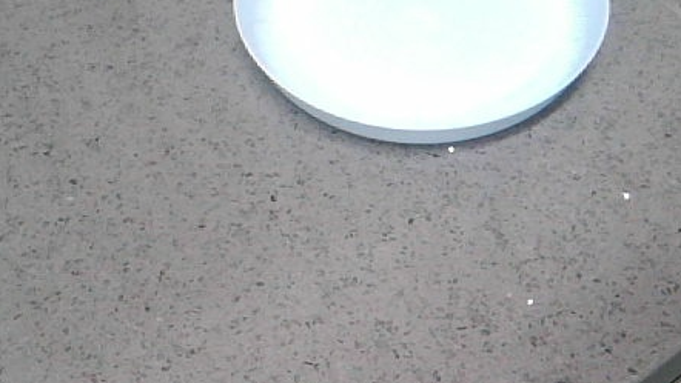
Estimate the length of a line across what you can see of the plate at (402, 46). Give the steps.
Real size ≈ 16.6 cm
Opposite edges: (247, 46), (598, 46)
Apparent size = 598 - 247 = 351 px
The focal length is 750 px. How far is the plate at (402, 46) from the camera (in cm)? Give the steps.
Distance = focal length · real size / apparent size = 750 · 16.6 / 351 = 35.5 cm
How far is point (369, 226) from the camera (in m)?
0.325
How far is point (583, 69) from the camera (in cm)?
35.2
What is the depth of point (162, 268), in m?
0.315
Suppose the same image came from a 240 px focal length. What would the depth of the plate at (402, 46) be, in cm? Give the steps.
Distance = focal length · real size / apparent size = 240 · 16.6 / 351 = 11.4 cm
